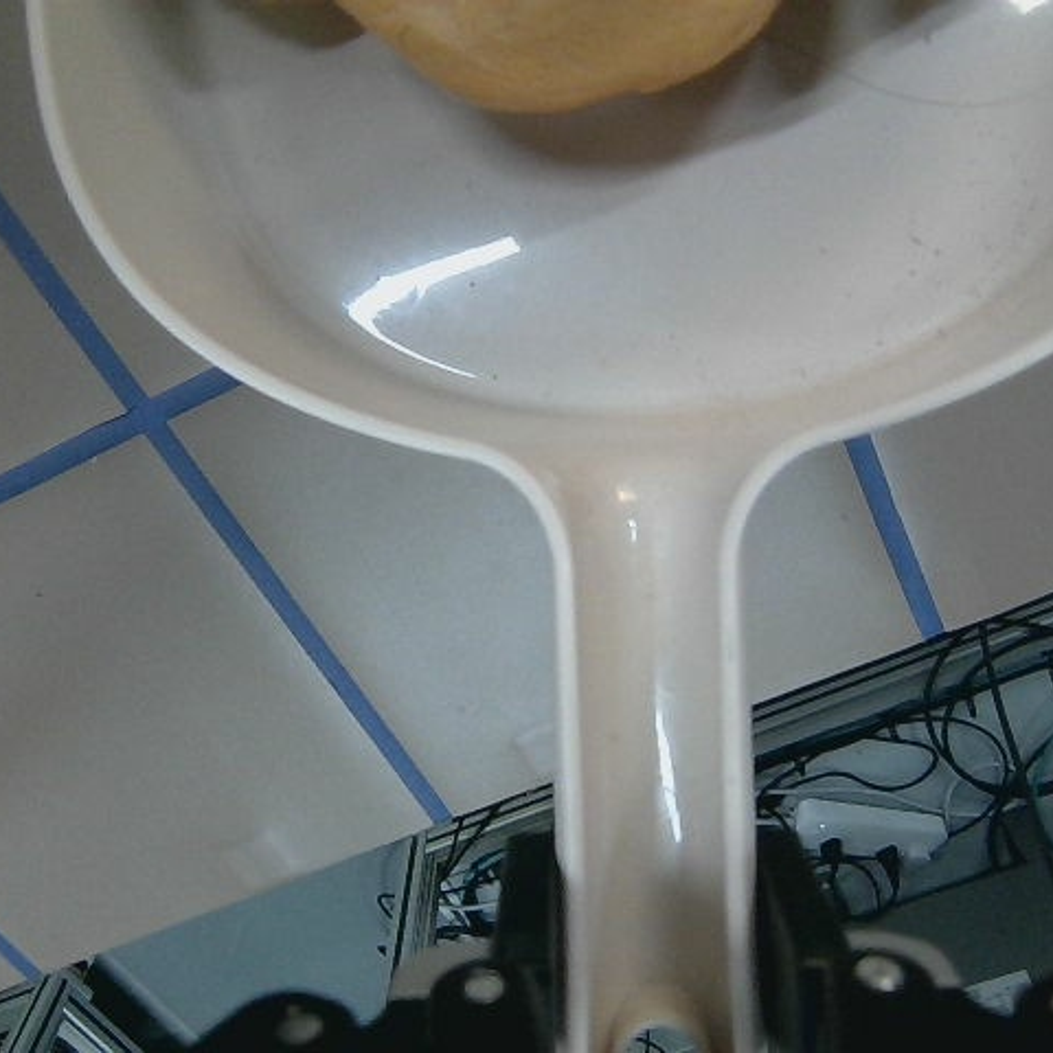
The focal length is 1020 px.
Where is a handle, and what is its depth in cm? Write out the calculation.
Pixel: (654, 821)
Opposite edges: (561, 757), (749, 752)
Size in pixels = √((749 − 561)² + (757 − 752)²) = 188 px
Real size ≈ 2.8 cm
Distance from the camera = focal length × real size / size in pixels = 1020 × 2.8 / 188 = 15.2 cm
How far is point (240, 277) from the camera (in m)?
0.201
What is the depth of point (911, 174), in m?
0.215
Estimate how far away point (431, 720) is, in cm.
48.2
